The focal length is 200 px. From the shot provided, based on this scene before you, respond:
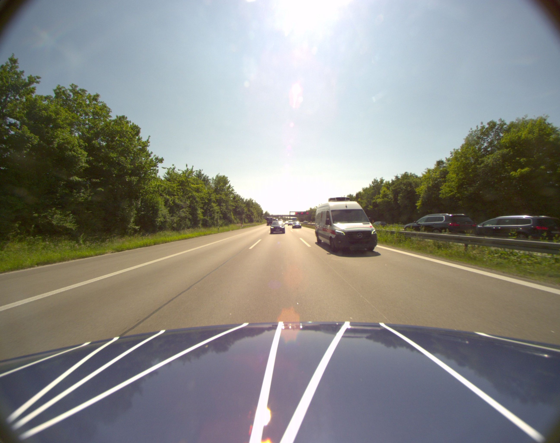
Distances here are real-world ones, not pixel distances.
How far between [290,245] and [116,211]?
15525 mm

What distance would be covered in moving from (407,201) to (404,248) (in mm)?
41177

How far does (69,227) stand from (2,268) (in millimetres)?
6409

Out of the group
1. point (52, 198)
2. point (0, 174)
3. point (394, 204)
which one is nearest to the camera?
point (0, 174)

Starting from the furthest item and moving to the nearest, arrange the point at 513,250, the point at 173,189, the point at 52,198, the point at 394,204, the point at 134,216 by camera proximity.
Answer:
1. the point at 394,204
2. the point at 173,189
3. the point at 134,216
4. the point at 52,198
5. the point at 513,250

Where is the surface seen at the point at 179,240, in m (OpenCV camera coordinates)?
(-10.20, 1.71, 19.71)

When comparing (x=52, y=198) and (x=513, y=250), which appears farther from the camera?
(x=52, y=198)

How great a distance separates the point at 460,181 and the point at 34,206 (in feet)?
156

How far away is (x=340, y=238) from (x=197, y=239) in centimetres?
1638

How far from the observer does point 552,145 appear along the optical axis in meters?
22.2

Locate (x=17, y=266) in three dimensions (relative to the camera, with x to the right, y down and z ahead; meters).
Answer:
(-10.98, 1.77, 8.19)

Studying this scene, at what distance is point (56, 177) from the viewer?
41.1ft

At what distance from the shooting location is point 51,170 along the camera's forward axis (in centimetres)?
1258

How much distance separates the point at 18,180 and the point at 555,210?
4550 cm

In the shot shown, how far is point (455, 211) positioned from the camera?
3376 cm

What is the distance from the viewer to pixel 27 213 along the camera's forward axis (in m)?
10.9

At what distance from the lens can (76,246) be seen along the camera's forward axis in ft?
40.8

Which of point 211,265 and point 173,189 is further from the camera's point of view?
point 173,189

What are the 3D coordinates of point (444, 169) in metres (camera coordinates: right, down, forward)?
(30.61, -10.03, 36.80)

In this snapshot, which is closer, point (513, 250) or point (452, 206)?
point (513, 250)

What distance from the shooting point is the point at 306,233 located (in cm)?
2336

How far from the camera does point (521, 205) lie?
980 inches

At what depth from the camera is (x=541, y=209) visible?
22446mm
